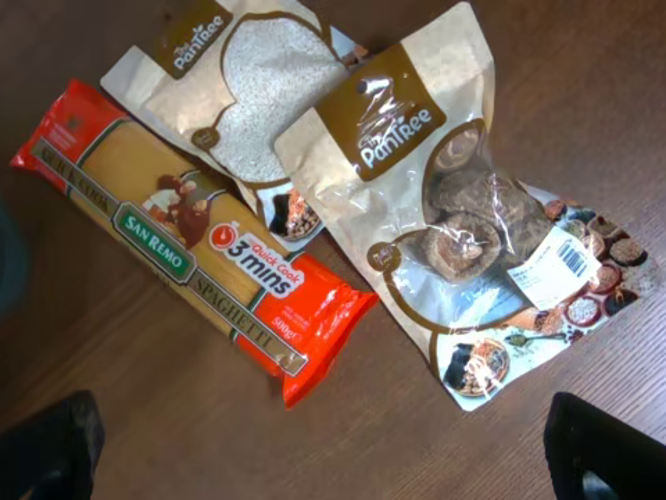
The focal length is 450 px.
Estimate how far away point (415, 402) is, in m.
0.32
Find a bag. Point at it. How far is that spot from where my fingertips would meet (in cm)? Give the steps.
Where the fingertips would meet: pixel (324, 415), depth ~ 9.5 cm
Bag: pixel (500, 268), depth ~ 29.7 cm
Forward = object depth - fingertip depth = 29.7 - 9.5 = 20.2 cm
Right of the fingertips ~ 11.6 cm
Down from the fingertips ~ -2.2 cm
Total distance = sqrt(forward**2 + right**2 + down**2) = sqrt(20.2**2 + 11.6**2 + (-2.2)**2) = 23.4 cm
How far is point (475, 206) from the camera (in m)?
0.28
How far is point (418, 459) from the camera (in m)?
0.31
